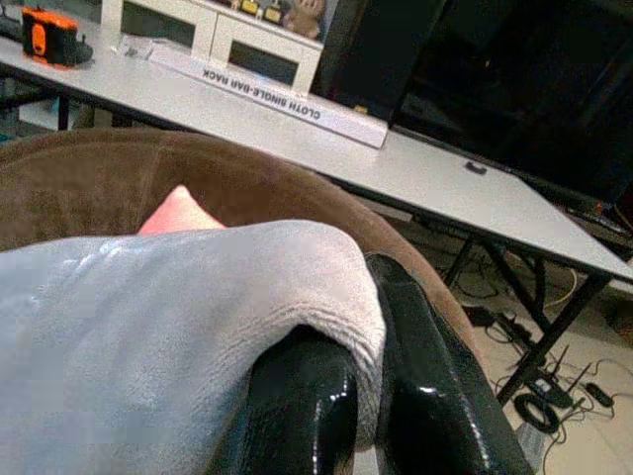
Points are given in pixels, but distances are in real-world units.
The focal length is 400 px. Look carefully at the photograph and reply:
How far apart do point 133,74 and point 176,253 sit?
38.49 inches

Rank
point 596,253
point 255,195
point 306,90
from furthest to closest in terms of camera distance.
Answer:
1. point 306,90
2. point 596,253
3. point 255,195

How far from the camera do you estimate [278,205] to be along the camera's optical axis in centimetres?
65.8

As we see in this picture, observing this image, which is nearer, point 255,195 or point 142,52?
point 255,195

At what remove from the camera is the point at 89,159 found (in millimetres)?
642

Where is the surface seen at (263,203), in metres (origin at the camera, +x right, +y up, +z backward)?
(-0.086, 0.050, -0.661)

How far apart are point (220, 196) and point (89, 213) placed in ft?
0.671

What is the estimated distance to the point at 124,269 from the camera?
0.116 metres

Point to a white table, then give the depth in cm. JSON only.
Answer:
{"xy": [275, 131], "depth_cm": 91.3}

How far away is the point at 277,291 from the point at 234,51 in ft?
4.579

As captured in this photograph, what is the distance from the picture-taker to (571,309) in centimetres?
97.6

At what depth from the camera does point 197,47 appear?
1.288 m

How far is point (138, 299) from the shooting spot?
99 millimetres

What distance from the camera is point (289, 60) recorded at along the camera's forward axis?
1.327 m

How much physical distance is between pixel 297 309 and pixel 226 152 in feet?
2.206

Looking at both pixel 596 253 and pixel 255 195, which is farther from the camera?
pixel 596 253

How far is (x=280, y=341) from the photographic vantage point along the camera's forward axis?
0.063 m

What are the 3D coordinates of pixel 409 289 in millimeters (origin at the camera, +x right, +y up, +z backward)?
(17, -10, -74)
